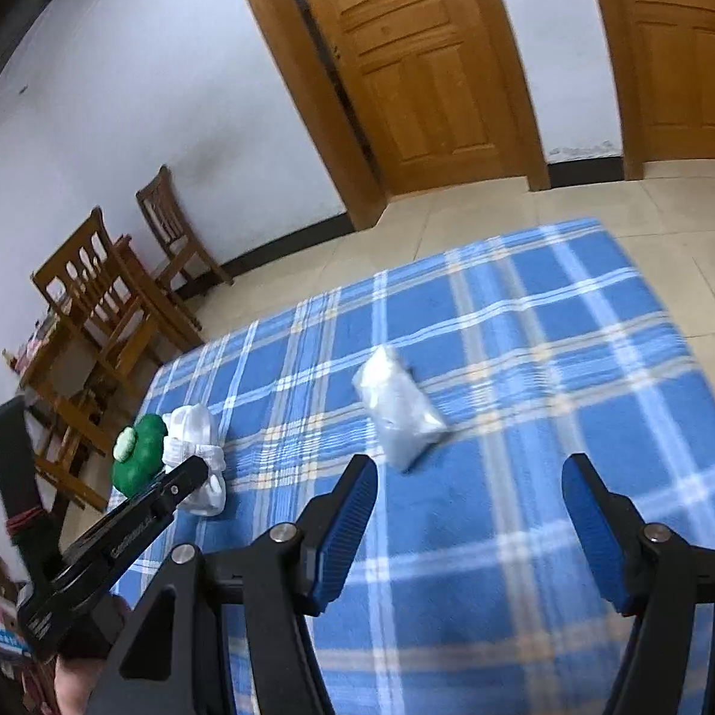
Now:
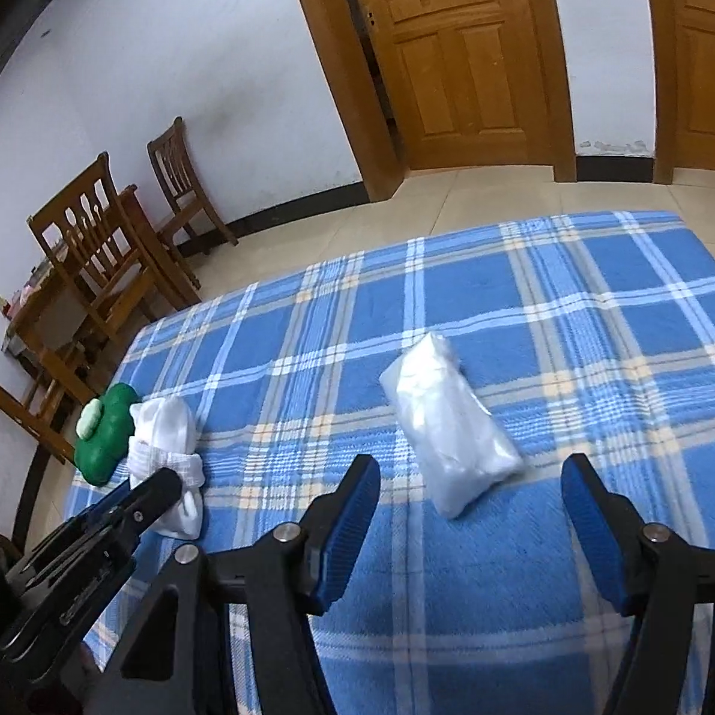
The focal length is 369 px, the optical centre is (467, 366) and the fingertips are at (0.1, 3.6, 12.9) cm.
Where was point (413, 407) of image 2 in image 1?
[371, 395]
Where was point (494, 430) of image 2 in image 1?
[427, 406]
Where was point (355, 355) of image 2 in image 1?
[337, 369]
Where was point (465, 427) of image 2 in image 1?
[403, 406]
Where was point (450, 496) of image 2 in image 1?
[397, 454]
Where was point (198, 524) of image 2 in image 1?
[222, 500]
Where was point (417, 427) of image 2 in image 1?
[373, 408]
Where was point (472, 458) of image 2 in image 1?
[408, 426]
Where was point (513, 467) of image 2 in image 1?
[440, 430]
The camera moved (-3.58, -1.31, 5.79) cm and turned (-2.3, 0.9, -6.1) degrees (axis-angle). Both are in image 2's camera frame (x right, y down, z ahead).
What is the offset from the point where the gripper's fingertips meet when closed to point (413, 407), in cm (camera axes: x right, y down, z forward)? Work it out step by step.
In image 1: (371, 395)
Lens distortion: small
Corrected for the turn = (371, 395) rotated by (2.3, -0.9, 6.1) degrees = (363, 370)
Shift in x = 363 - 413 = -50 px
Pixels from centre = 363 - 467 = -104 px
Depth = (focal length · move right - pixels from centre · move ahead) / shift = (369 · (-3.58) - (-104) · 5.79) / (-50) = (-1321.02 - (-602.16)) / (-50) = -718.86 / (-50) = 14.4 cm
Right of the camera = (x - centre x) · depth / focal length = (413 - 467) · 14.4 / 369 = -2.1 cm
Down from the camera = (y - centre y) · depth / focal length = (407 - 366) · 14.4 / 369 = 1.6 cm
From the fingertips = (right, down, depth) - fingertips = (-2.1, 1.6, 14.4) - (0.1, 3.6, 12.9) = (-2.2, -2.0, 1.5) cm
Between the fingers? no
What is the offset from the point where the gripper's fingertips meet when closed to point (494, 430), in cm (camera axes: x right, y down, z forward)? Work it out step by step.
In image 1: (427, 406)
Lens distortion: small
Corrected for the turn = (427, 406) rotated by (2.3, -0.9, 6.1) degrees = (418, 386)
Shift in x = 418 - 494 = -76 px
Pixels from centre = 418 - 467 = -49 px
Depth = (focal length · move right - pixels from centre · move ahead) / shift = (369 · (-3.58) - (-49) · 5.79) / (-76) = (-1321.02 - (-283.71)) / (-76) = -1037.31 / (-76) = 13.6 cm
Right of the camera = (x - centre x) · depth / focal length = (494 - 467) · 13.6 / 369 = 1.0 cm
Down from the camera = (y - centre y) · depth / focal length = (430 - 366) · 13.6 / 369 = 2.4 cm
From the fingertips = (right, down, depth) - fingertips = (1.0, 2.4, 13.6) - (0.1, 3.6, 12.9) = (0.9, -1.2, 0.7) cm
Between the fingers? maybe
